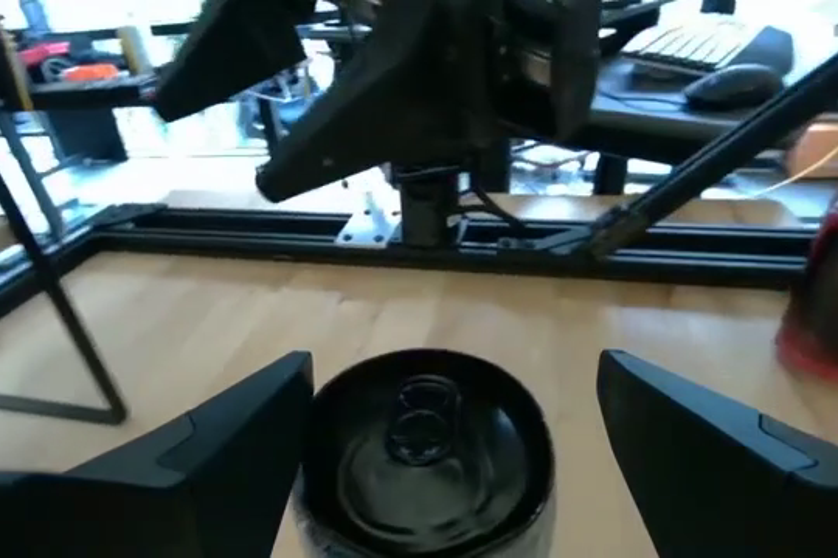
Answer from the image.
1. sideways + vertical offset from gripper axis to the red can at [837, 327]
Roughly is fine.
The gripper should go 24 centimetres to the right and 7 centimetres down.
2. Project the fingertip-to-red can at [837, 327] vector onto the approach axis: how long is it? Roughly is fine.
About 17 centimetres, forward only.
